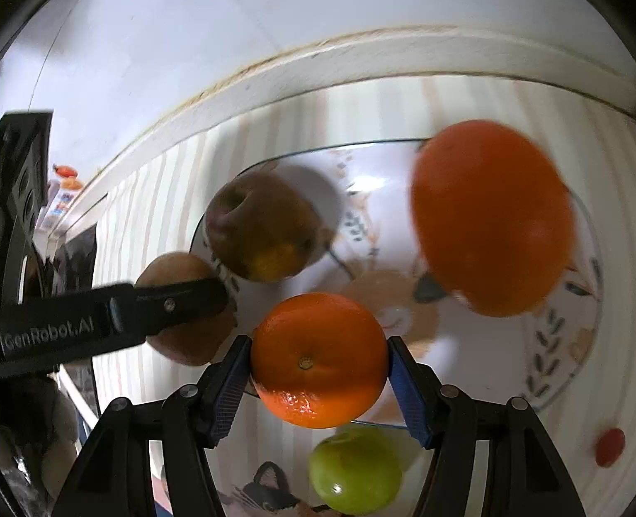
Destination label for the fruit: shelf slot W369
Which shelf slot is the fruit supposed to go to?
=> Slot W369
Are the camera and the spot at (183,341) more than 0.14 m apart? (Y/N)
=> N
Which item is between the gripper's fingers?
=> An orange citrus fruit
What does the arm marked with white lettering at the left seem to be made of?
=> It seems to be made of black plastic.
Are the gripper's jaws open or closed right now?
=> Partly open, around an object
